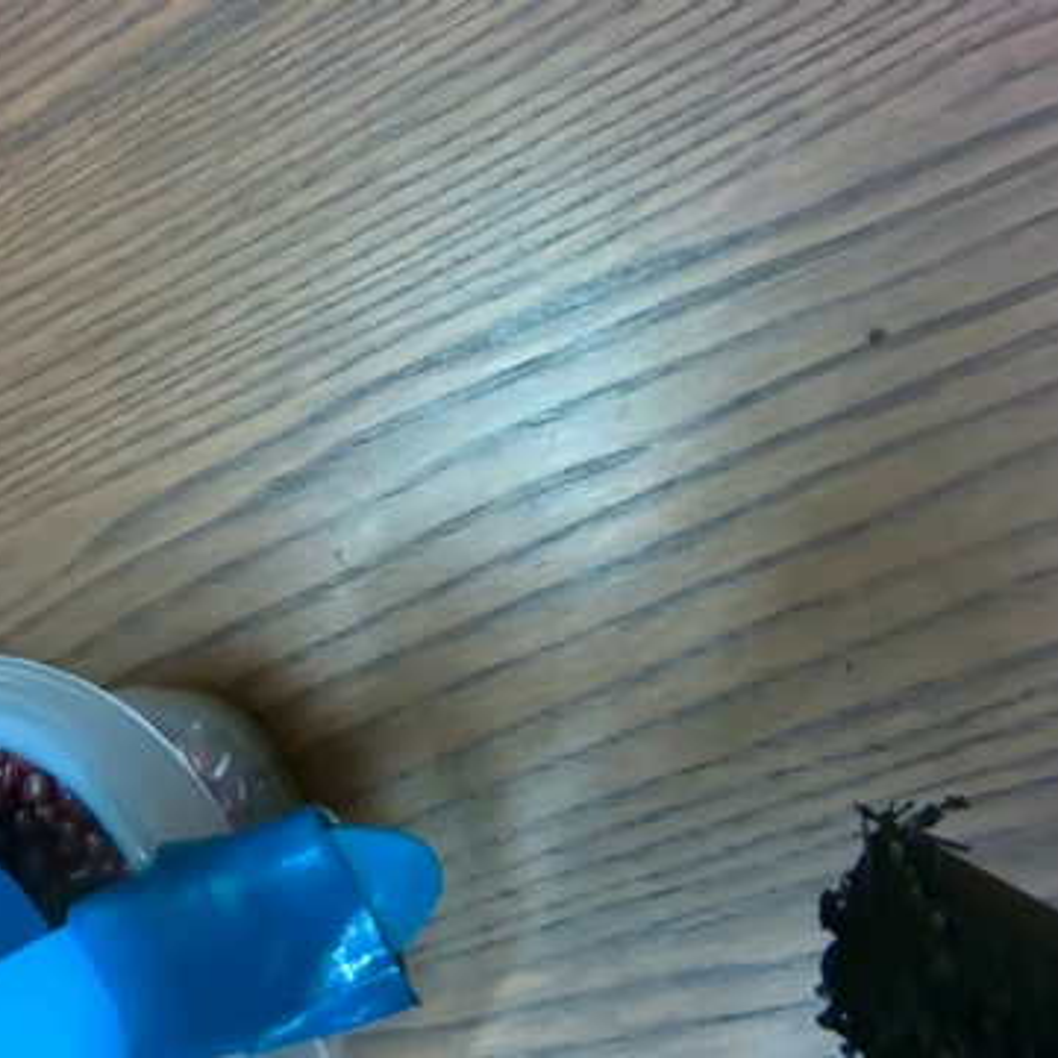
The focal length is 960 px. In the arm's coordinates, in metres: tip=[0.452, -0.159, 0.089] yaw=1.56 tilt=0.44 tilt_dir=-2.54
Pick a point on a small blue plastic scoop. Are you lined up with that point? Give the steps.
Small blue plastic scoop: pixel (227, 956)
Spot straight below the gripper: (519, 671)
Offset right in the picture ≈ -0.023 m
Offset up in the picture ≈ -0.018 m
Picture right, in the arm's axes = (cos(yaw), sin(yaw)) = (cos(1.56), sin(1.56)) = (0.011, 1.000)
Picture up, in the arm's axes = (-sin(yaw), cos(yaw)) = (-1.000, 0.011)
Move = offset right × picture right + offset up × picture up = -0.023 × (0.011, 1.000) + (-0.018) × (-1.000, 0.011) = (0.018, -0.023) m
Target = tip + move = (0.452, -0.159) + (0.018, -0.023) = (0.470, -0.182) m
Length of the move = √(0.018² + (-0.023)²) = 0.029 m
Lined up (within 0.02 m)? 0.029 ≥ 0.02, so no
